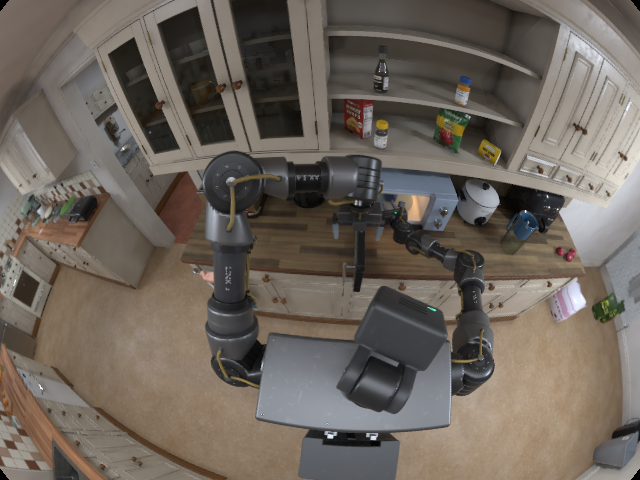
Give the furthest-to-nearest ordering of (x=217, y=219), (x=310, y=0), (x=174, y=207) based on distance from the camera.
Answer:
(x=174, y=207), (x=310, y=0), (x=217, y=219)

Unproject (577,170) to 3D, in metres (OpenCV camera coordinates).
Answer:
(1.173, -0.316, 0.580)

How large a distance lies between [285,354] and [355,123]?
780 mm

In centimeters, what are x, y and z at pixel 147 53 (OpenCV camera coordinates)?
(-57.2, -61.9, 45.9)

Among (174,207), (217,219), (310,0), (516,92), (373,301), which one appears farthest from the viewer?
(174,207)

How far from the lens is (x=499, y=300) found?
1.21 metres

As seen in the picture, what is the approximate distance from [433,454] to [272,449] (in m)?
1.17

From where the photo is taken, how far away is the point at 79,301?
1.90m

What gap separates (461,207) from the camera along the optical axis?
1088 millimetres

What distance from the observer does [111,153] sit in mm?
1325

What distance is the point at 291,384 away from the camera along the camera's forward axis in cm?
36.0

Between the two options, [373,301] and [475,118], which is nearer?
[373,301]

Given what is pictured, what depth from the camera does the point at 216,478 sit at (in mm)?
963

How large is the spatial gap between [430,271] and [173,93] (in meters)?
1.25

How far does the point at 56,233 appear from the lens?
1.37 meters

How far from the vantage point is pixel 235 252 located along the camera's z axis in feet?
1.24

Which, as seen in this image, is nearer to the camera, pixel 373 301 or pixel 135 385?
pixel 373 301

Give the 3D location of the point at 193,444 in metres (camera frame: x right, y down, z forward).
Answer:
(-0.994, 1.607, 1.174)

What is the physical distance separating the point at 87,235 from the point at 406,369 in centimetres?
243.1

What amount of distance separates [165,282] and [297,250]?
1.80 meters

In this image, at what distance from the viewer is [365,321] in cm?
22.7

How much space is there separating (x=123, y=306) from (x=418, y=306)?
285.0 cm

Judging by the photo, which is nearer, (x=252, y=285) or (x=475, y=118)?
(x=475, y=118)
